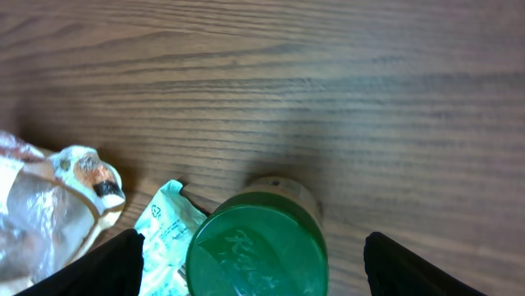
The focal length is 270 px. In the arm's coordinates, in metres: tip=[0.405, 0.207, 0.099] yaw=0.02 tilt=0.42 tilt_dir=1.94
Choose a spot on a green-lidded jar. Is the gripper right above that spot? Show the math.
Green-lidded jar: pixel (257, 256)
Going straight down, the gripper lands at: (267, 224)
Gap right in the picture ~ -0.004 m
Gap up in the picture ~ -0.014 m
Picture right, in the arm's axes = (cos(yaw), sin(yaw)) = (cos(0.02), sin(0.02)) = (1.000, 0.020)
Picture up, in the arm's axes = (-sin(yaw), cos(yaw)) = (-0.020, 1.000)
Move = gap right * picture right + gap up * picture up = -0.004 * (1.000, 0.020) + (-0.014) * (-0.020, 1.000) = (-0.004, -0.014) m
Target = tip + move = (0.405, 0.207) + (-0.004, -0.014) = (0.401, 0.193) m
Length of the move = sqrt((-0.004)**2 + (-0.014)**2) = 0.015 m
Lined up (within 0.02 m)? 0.015 < 0.02, so yes
